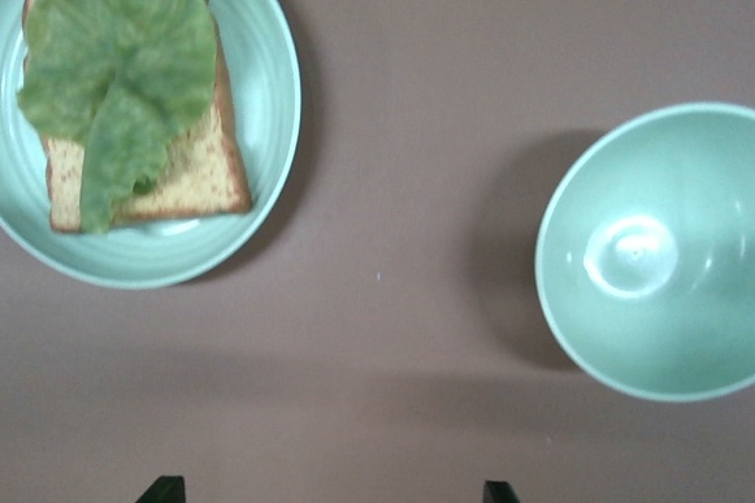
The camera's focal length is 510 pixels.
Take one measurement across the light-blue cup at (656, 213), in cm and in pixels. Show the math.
Real size ≈ 13.4 cm
Edge pixels: (656, 111), (656, 399)
Size in pixels = 399 - 111 = 288 px
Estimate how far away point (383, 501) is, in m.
0.320
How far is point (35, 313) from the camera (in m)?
0.320
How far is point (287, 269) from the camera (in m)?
0.302
